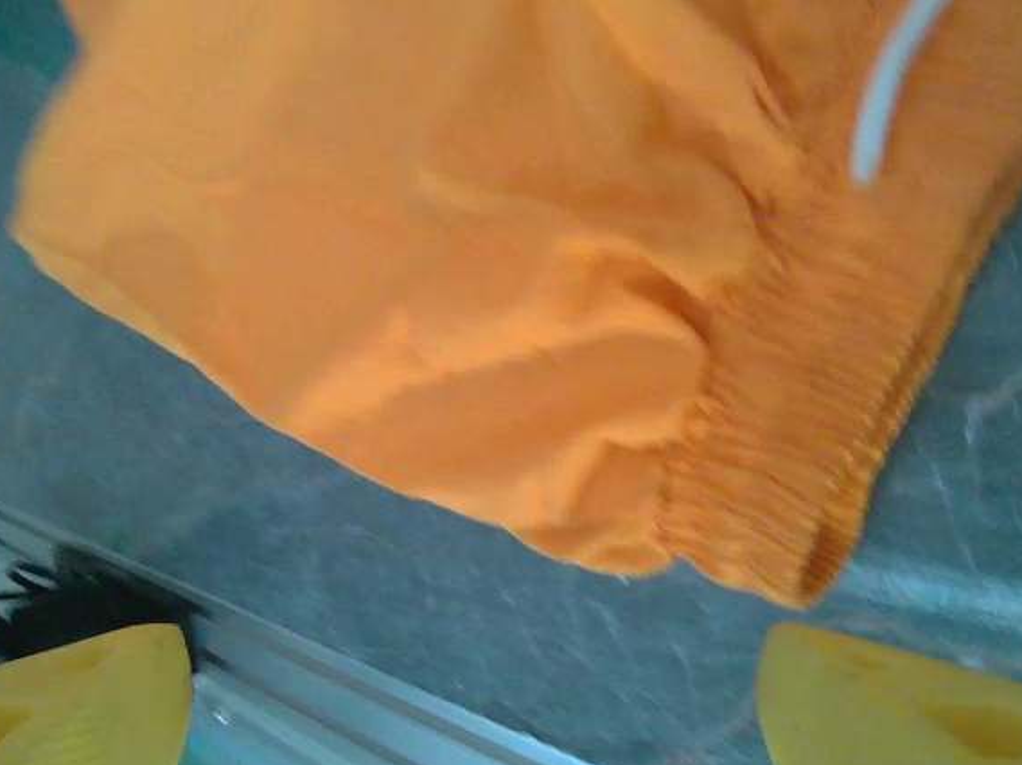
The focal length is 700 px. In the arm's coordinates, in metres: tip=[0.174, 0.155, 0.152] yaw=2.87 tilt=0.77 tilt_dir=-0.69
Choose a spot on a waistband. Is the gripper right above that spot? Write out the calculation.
Waistband: pixel (807, 419)
Spot straight below the gripper: (766, 482)
Error right in the picture ≈ 0.006 m
Error up in the picture ≈ 0.015 m
Picture right, in the arm's axes = (cos(yaw), sin(yaw)) = (cos(2.87), sin(2.87)) = (-0.963, 0.268)
Picture up, in the arm's axes = (-sin(yaw), cos(yaw)) = (-0.268, -0.963)
Move = error right × picture right + error up × picture up = 0.006 × (-0.963, 0.268) + 0.015 × (-0.268, -0.963) = (-0.010, -0.013) m
New position = tip + move = (0.174, 0.155) + (-0.010, -0.013) = (0.164, 0.142) m
Length of the move = √((-0.010)² + (-0.013)²) = 0.016 m
Lined up (within 0.02 m)? 0.016 < 0.02, so yes
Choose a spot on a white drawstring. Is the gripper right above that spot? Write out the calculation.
White drawstring: pixel (897, 78)
Spot straight below the gripper: (766, 482)
Error right in the picture ≈ 0.020 m
Error up in the picture ≈ 0.091 m
Picture right, in the arm's axes = (cos(yaw), sin(yaw)) = (cos(2.87), sin(2.87)) = (-0.963, 0.268)
Picture up, in the arm's axes = (-sin(yaw), cos(yaw)) = (-0.268, -0.963)
Move = error right × picture right + error up × picture up = 0.020 × (-0.963, 0.268) + 0.091 × (-0.268, -0.963) = (-0.044, -0.082) m
New position = tip + move = (0.174, 0.155) + (-0.044, -0.082) = (0.130, 0.073) m
Length of the move = √((-0.044)² + (-0.082)²) = 0.093 m
Lined up (within 0.02 m)? 0.093 ≥ 0.02, so no
